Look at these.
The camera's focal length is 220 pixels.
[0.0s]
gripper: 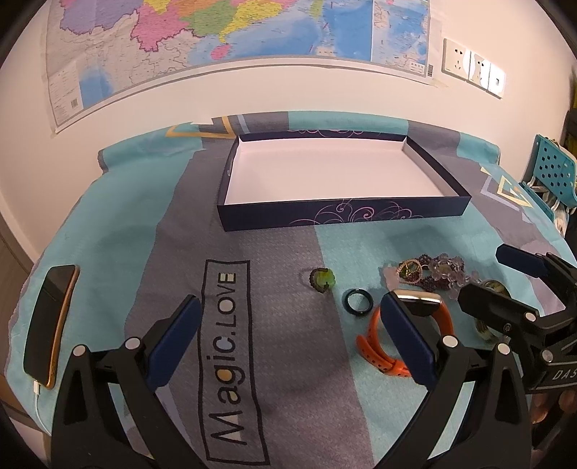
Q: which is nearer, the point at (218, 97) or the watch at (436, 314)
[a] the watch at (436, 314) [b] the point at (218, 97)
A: [a]
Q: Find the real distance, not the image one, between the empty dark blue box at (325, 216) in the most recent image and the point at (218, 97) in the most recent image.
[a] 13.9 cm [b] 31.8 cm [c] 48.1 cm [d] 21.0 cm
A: [b]
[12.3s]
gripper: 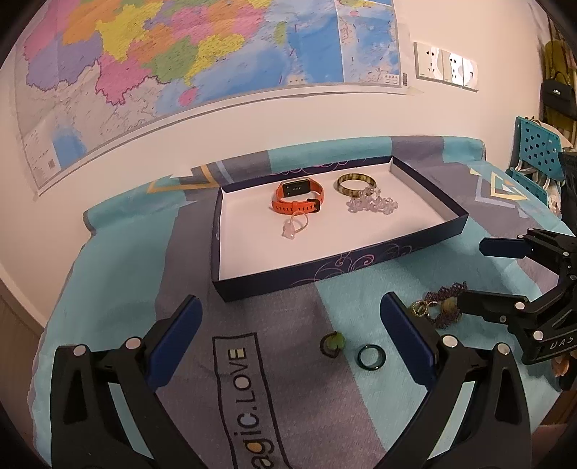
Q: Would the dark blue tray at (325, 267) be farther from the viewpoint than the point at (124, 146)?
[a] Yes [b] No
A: [b]
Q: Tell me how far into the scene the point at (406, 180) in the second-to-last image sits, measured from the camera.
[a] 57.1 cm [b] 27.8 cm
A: [b]
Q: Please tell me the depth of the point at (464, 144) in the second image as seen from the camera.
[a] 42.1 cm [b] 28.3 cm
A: [a]
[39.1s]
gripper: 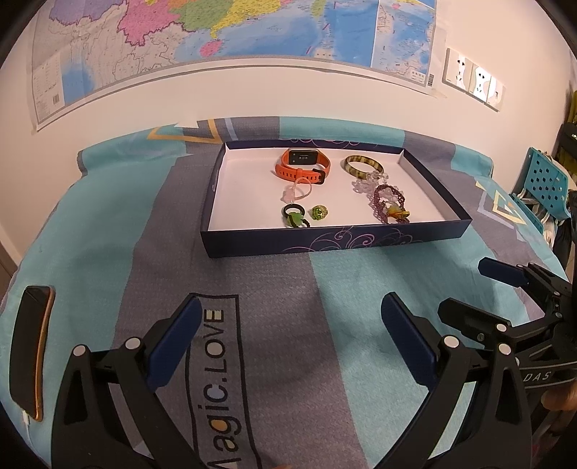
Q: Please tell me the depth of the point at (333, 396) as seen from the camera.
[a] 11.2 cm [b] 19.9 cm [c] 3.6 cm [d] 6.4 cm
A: [a]
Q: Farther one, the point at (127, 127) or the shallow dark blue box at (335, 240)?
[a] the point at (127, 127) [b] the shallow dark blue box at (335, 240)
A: [a]
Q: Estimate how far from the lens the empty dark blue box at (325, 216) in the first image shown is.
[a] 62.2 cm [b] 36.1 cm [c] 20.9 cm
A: [c]
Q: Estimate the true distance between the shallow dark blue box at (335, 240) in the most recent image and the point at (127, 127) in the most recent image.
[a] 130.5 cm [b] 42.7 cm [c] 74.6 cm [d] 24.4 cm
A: [b]
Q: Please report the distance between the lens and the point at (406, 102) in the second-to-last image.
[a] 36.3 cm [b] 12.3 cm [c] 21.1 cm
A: [a]
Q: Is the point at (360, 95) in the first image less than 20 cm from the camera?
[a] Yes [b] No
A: [b]
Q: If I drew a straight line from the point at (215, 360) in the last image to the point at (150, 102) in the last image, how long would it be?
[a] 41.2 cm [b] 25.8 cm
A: [a]
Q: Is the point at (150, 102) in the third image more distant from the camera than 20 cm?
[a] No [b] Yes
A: [b]
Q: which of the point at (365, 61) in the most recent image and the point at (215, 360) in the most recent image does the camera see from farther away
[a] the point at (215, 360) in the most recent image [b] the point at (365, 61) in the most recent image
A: [b]
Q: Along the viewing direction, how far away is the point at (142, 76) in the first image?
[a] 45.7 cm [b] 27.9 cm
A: [b]
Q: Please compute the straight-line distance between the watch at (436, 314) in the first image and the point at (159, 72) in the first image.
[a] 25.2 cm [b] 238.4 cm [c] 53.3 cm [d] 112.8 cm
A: [c]
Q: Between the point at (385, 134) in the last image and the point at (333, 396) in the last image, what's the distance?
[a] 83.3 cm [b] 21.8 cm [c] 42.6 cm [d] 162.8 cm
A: [c]
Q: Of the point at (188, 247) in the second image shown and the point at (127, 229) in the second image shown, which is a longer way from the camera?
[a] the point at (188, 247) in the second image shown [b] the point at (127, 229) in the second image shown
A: [b]
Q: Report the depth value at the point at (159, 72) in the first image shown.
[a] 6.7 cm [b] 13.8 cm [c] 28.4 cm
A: [c]
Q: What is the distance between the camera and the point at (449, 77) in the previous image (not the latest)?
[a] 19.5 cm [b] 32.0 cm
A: [b]
